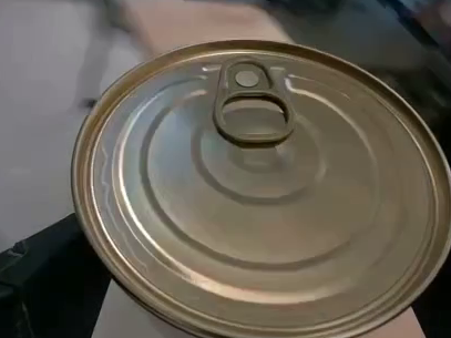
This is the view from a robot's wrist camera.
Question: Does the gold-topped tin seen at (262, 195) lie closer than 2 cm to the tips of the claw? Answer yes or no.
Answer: No.

